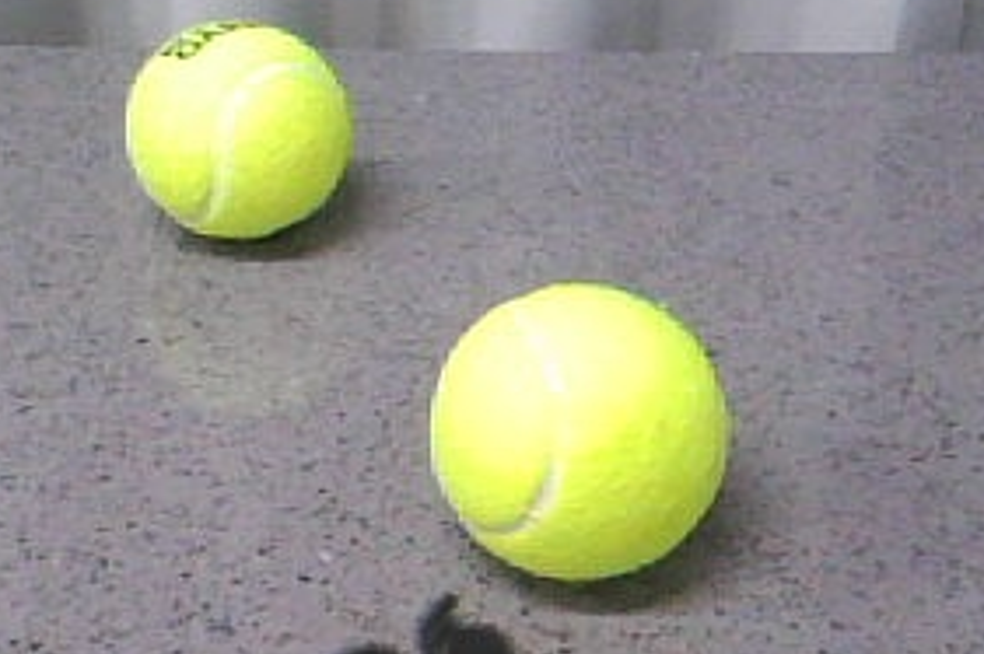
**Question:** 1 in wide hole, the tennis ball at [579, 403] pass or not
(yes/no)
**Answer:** No

